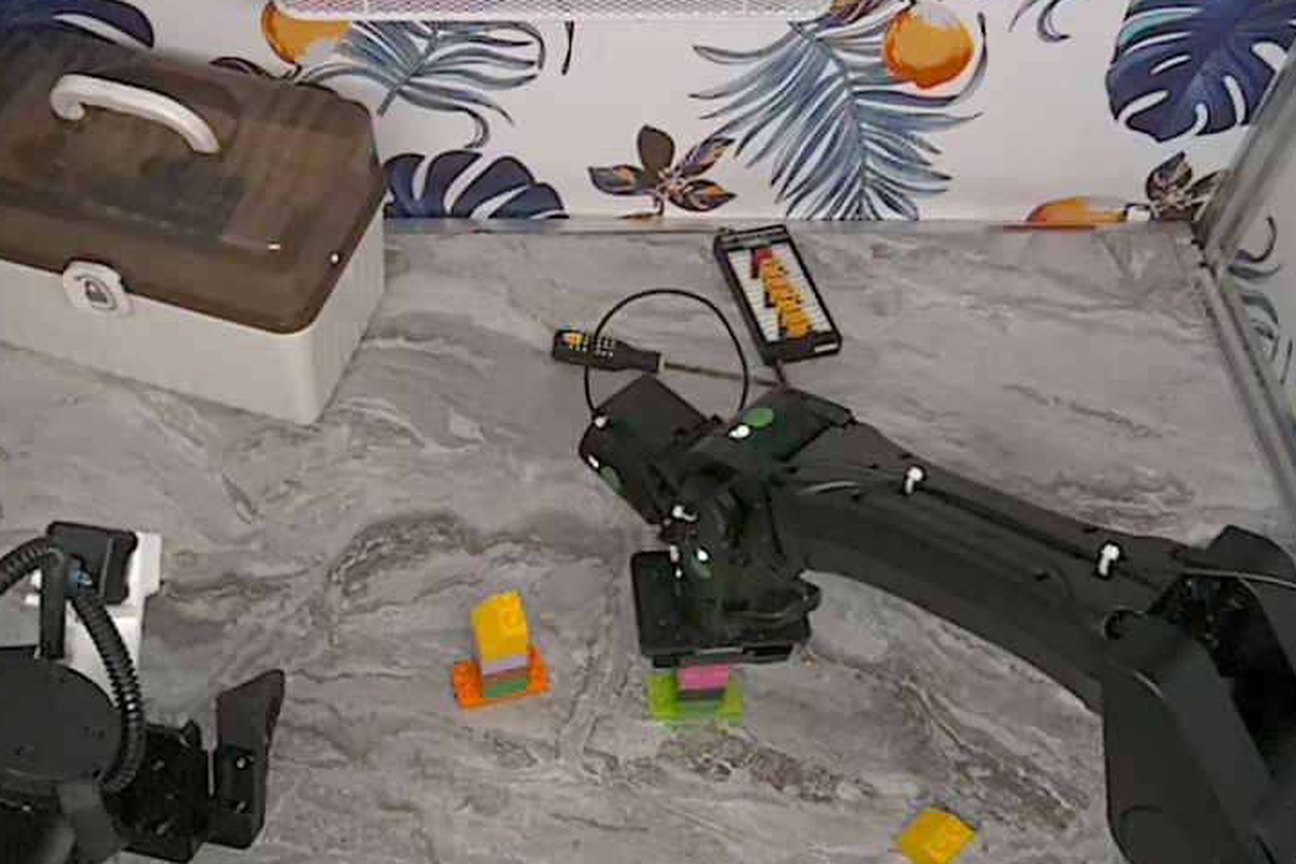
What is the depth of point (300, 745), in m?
0.926
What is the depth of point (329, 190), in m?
0.975
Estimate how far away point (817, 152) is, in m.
1.204
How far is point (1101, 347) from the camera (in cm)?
115.7
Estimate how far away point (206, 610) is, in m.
0.990
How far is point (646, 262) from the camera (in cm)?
121.5
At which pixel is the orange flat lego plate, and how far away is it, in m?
(517, 675), 0.916 m
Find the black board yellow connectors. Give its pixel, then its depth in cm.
(776, 286), 116.8 cm
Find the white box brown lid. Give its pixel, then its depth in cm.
(172, 216), 99.9 cm
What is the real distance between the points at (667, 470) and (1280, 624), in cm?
30.0
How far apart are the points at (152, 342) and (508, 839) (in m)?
0.439
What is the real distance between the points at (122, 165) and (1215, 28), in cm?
87.6
